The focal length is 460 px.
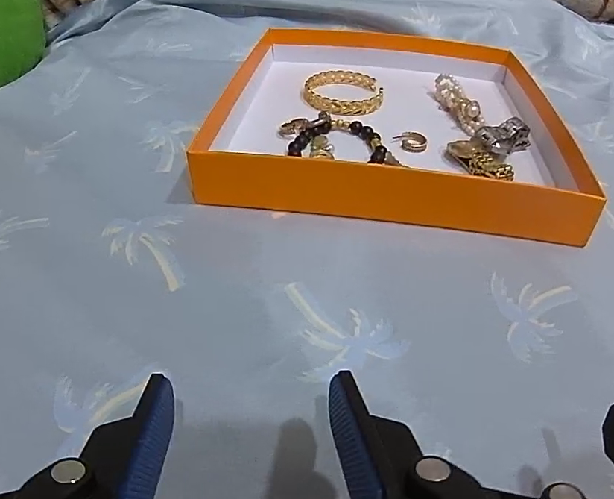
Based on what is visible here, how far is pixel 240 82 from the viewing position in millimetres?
286

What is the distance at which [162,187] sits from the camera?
0.237 meters

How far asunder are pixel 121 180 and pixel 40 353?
120 mm

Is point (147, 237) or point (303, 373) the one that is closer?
point (303, 373)

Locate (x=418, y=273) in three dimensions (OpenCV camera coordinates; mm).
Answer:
(48, 10, 194)

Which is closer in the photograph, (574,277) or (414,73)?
(574,277)

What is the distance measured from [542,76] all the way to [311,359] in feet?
1.165

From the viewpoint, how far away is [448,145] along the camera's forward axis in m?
0.260

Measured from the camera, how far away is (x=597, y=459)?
0.127 meters

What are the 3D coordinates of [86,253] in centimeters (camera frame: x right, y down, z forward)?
(-10.3, 0.1, 19.9)

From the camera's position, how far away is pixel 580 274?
7.66 inches

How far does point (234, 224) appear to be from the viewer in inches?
8.46

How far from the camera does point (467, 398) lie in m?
0.149

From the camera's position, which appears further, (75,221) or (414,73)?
(414,73)

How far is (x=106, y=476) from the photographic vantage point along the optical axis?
70mm

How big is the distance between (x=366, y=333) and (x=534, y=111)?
21.8 cm

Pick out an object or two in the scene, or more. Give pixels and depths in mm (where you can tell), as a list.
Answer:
- dark bead bracelet (335, 142)
- small gold ring (413, 143)
- orange box (391, 201): 210 mm
- pearl string (454, 104)
- gold bangle (343, 93)
- blue sheet (26, 302): 175 mm

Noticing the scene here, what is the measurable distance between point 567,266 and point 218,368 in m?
0.168
